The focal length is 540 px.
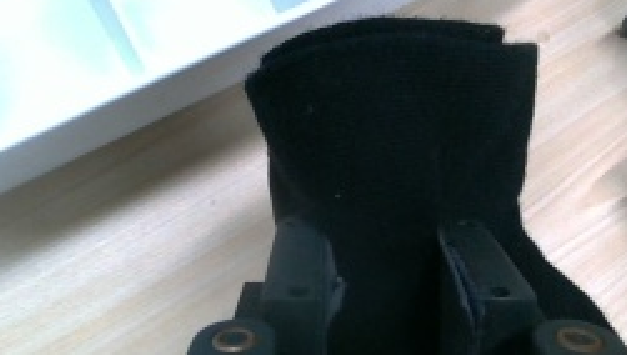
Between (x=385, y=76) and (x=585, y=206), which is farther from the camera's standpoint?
(x=585, y=206)

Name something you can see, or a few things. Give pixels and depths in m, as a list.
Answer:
- black cloth [395, 156]: 0.091 m
- box [46, 43]: 0.197 m

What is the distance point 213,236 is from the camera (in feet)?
0.680

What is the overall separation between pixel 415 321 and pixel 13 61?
0.169m

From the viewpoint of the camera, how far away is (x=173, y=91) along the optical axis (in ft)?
0.510

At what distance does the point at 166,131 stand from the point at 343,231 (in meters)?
0.129

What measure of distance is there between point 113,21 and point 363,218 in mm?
114

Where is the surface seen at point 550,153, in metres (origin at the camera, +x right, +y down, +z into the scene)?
(0.112, -0.011, 0.254)

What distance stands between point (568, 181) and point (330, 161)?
20.1 cm

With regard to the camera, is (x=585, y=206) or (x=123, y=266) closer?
(x=123, y=266)

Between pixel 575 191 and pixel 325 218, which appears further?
pixel 575 191

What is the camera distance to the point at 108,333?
193mm

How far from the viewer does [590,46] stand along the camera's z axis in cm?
26.7

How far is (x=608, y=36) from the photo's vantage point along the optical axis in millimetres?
270

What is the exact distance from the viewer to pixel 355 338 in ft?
0.318

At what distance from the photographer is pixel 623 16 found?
274 millimetres

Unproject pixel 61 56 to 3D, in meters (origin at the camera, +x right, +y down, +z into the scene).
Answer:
(-0.089, -0.043, 0.198)

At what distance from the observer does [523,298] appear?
0.241 ft
